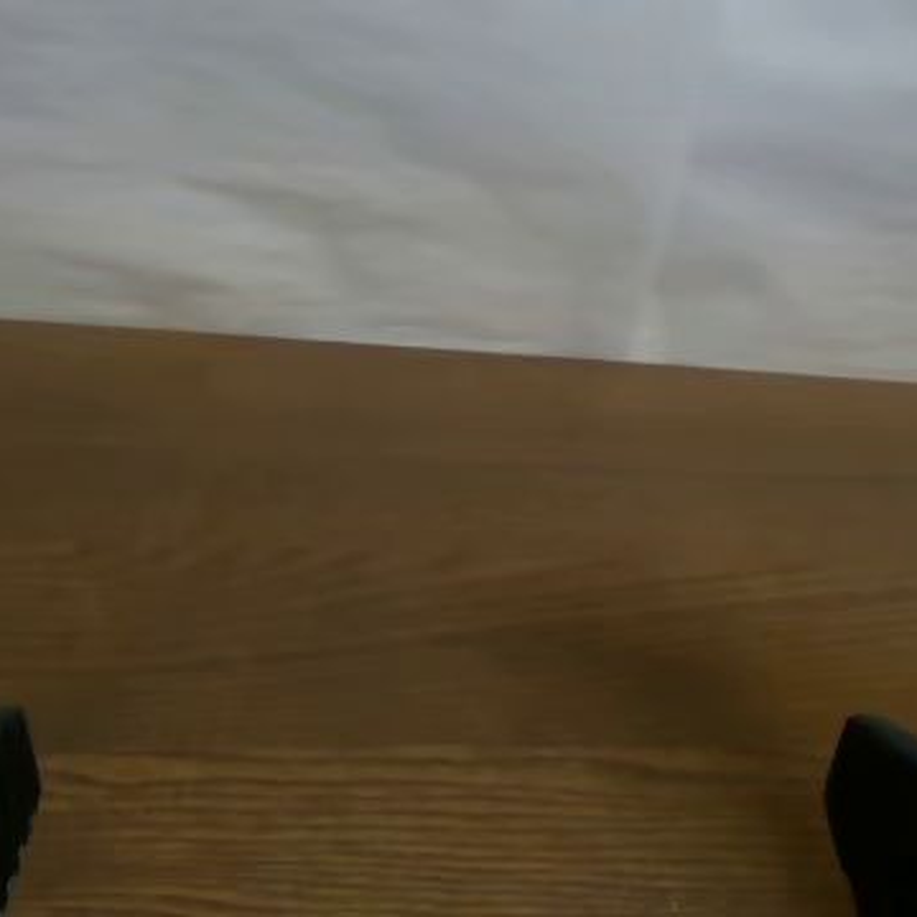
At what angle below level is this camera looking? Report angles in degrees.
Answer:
30
